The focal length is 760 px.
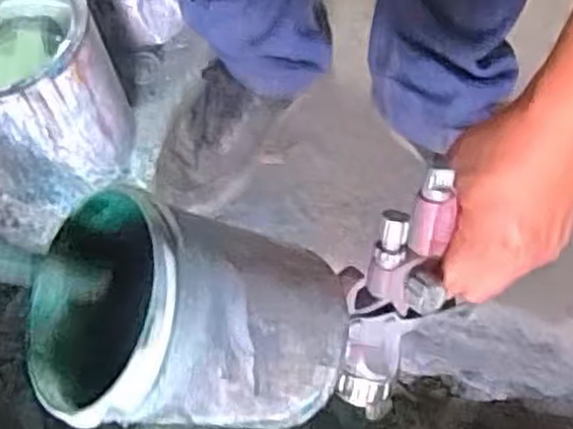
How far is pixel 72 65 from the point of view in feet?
2.185

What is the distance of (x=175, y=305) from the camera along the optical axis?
0.282 m

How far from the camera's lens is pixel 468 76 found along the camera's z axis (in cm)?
69.5

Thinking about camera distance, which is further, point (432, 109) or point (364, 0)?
point (364, 0)

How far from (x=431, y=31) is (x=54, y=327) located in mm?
465

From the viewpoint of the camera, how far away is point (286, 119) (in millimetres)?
837

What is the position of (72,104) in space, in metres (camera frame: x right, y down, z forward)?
(-0.198, -0.102, 0.697)

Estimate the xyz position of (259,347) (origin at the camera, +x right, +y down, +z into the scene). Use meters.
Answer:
(-0.011, 0.053, 0.316)

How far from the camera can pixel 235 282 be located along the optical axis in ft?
1.008

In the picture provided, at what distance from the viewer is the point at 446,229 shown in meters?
0.409

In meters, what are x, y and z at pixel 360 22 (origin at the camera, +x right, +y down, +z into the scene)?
(0.106, -0.275, 1.072)

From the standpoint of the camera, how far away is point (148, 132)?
859mm

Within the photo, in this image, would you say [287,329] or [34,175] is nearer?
[287,329]

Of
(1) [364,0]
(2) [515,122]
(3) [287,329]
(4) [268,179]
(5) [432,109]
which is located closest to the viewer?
(3) [287,329]

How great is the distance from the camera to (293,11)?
712mm

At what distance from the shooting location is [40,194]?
79.1 centimetres

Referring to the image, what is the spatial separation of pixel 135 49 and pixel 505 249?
1.965 ft

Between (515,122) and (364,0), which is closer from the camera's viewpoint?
(515,122)

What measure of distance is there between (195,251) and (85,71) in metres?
0.450

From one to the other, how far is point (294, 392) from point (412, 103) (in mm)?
446

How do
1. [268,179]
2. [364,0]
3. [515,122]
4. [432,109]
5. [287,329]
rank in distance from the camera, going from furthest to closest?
[364,0]
[268,179]
[432,109]
[515,122]
[287,329]

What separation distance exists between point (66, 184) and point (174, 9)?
0.824 feet

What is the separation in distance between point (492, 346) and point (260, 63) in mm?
372
